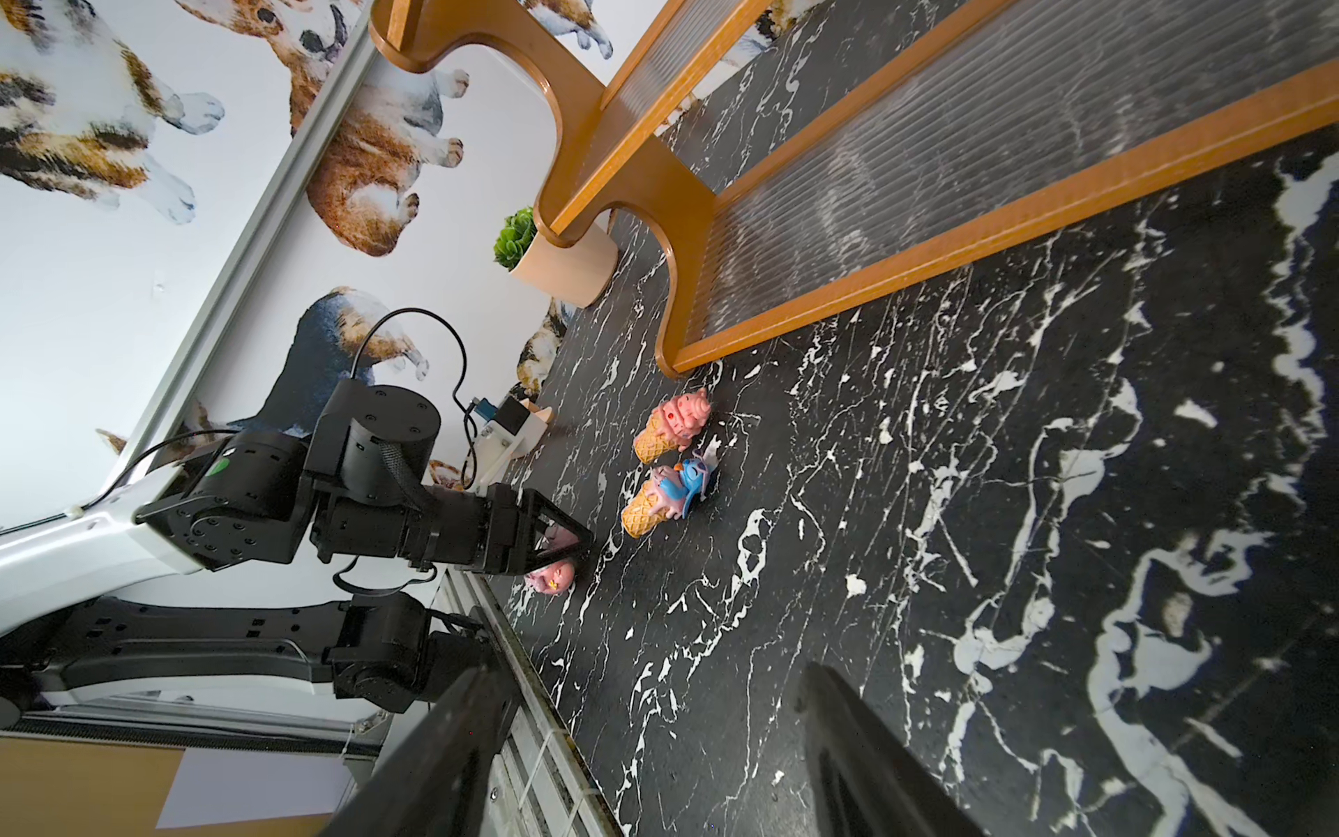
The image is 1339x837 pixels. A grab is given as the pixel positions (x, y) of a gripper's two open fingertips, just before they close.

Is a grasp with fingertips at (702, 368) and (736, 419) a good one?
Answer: No

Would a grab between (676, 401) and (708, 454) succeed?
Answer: Yes

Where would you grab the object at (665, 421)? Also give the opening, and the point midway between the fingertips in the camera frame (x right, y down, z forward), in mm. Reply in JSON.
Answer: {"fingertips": [[650, 469], [721, 397]], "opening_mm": 87, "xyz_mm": [28, 9, 380]}

